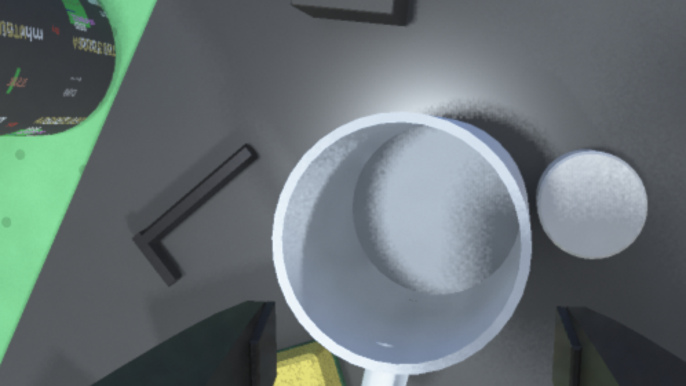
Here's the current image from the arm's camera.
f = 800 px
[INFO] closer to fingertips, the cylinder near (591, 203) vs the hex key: The cylinder.
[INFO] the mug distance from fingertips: 20.2 cm.
